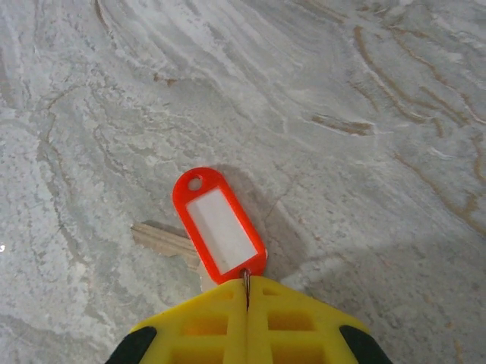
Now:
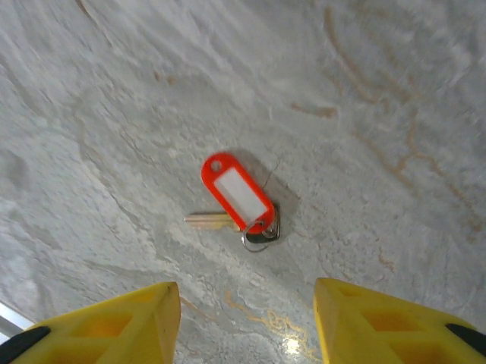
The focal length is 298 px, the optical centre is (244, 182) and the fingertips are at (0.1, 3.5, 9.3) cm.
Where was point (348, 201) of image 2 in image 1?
[395, 251]
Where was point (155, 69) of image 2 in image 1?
[156, 70]
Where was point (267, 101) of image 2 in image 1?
[282, 111]
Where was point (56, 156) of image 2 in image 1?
[7, 152]
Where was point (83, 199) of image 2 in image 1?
[17, 210]
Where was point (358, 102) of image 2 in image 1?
[399, 120]
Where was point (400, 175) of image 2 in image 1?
[471, 219]
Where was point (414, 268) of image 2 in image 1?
out of view
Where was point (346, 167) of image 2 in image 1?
[388, 200]
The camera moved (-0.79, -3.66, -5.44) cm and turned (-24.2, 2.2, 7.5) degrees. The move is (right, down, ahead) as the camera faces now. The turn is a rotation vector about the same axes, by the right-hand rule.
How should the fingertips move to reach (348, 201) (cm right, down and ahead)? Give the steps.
Same point in image 1: (395, 251)
Lens distortion: small
Corrected for the turn = (395, 251) rotated by (24.2, -2.2, -7.5) degrees = (381, 104)
Disparity in y = 104 − 201 = -97 px
Pixels from centre = 104 − 182 = -78 px
Depth = (focal length × move down − pixels from centre × move ahead) ÷ disparity = (298 × (-3.66) − (-78) × (-5.44)) ÷ (-97) = (-1090.68 − 424.32) ÷ (-97) = -1515 ÷ (-97) = 15.6 cm
Right of the camera = (x − centre x) × depth ÷ focal length = (348 − 244) × 15.6 ÷ 298 = 5.4 cm
Down from the camera = (y − centre y) × depth ÷ focal length = (201 − 182) × 15.6 ÷ 298 = 1.0 cm
From the fingertips = (right, down, depth) − fingertips = (5.4, 1.0, 15.6) − (0.1, 3.5, 9.3) = (5.3, -2.5, 6.3) cm
Between the fingers? no
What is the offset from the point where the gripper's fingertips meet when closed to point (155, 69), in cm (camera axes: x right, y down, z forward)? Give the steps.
Same point in image 1: (156, 70)
Lens distortion: small
Corrected for the turn = (156, 70) rotated by (24.2, -2.2, -7.5) degrees = (85, -97)
Disparity in y = -97 − 69 = -166 px
Pixels from centre = -97 − 182 = -279 px
Depth = (focal length × move down − pixels from centre × move ahead) ÷ disparity = (298 × (-3.66) − (-279) × (-5.44)) ÷ (-166) = (-1090.68 − 1517.76) ÷ (-166) = -2608.44 ÷ (-166) = 15.7 cm
Right of the camera = (x − centre x) × depth ÷ focal length = (155 − 244) × 15.7 ÷ 298 = -4.7 cm
Down from the camera = (y − centre y) × depth ÷ focal length = (69 − 182) × 15.7 ÷ 298 = -6.0 cm
From the fingertips = (right, down, depth) − fingertips = (-4.7, -6.0, 15.7) − (0.1, 3.5, 9.3) = (-4.8, -9.5, 6.4) cm
Between the fingers? no
